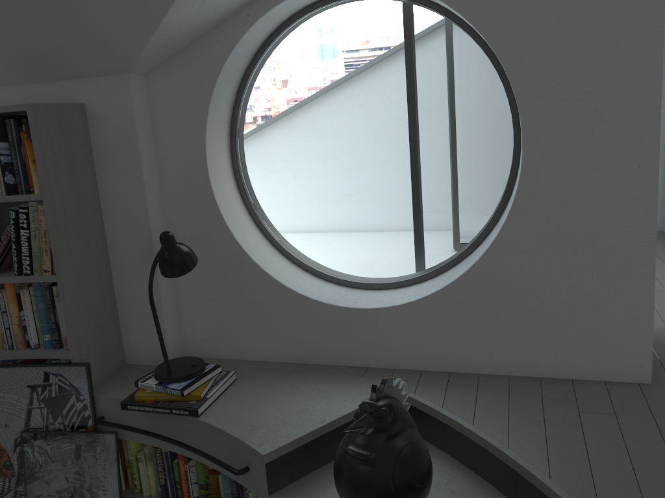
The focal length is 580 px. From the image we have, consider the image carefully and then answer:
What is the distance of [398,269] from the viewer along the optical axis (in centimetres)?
2153

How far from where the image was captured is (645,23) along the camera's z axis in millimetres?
2155

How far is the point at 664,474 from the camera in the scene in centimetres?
185

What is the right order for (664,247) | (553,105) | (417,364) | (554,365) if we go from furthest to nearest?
(664,247)
(417,364)
(554,365)
(553,105)

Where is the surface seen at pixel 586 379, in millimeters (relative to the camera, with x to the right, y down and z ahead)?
(1102, 641, 2501)

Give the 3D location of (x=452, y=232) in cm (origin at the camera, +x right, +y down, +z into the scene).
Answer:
(814, 5, 3913)

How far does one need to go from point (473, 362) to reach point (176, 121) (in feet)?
5.97

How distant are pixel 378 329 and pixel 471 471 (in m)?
0.76

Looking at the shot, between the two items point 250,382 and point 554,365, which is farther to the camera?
point 250,382

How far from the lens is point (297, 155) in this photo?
2316 centimetres

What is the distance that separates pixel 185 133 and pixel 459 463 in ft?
6.34

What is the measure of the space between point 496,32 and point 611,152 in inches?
26.0

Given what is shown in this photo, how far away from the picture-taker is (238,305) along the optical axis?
9.63 ft

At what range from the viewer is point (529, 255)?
2.46 m

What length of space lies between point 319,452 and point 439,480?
0.48m

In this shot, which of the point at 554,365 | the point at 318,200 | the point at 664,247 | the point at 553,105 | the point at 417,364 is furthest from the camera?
the point at 318,200

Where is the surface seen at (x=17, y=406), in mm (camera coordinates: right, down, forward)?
(-1503, 835, 2751)

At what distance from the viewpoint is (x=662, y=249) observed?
14.6 feet

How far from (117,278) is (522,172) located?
2.04 metres

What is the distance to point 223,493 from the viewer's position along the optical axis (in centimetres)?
247

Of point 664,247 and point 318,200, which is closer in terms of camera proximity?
point 664,247

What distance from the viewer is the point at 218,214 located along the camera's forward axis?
2857mm

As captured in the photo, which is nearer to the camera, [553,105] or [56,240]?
[553,105]
